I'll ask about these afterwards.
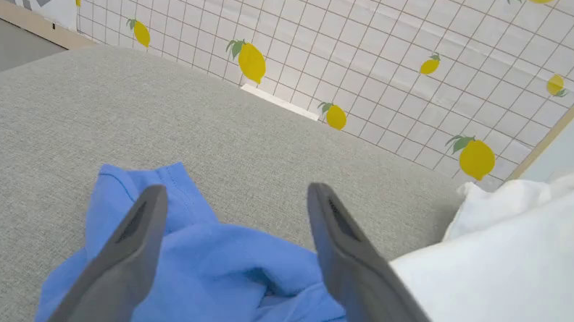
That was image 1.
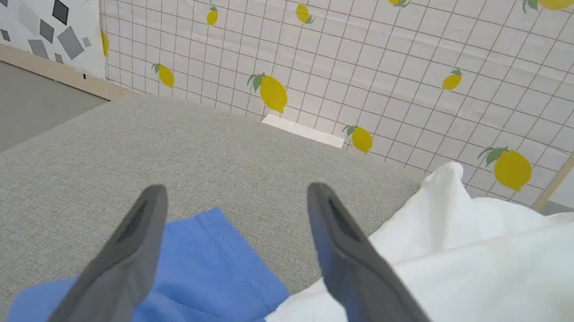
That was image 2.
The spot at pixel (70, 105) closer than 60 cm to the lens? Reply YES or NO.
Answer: NO
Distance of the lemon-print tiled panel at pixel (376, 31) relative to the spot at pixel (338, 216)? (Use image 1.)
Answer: My estimate is 83 cm.
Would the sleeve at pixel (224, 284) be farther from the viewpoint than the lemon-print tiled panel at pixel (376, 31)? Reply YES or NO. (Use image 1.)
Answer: NO
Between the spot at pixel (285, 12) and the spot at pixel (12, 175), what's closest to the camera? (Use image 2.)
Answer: Looks like the spot at pixel (12, 175).
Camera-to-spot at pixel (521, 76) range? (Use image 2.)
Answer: I'd say 83 cm.
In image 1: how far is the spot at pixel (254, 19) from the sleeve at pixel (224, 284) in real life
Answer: The distance is about 83 cm.
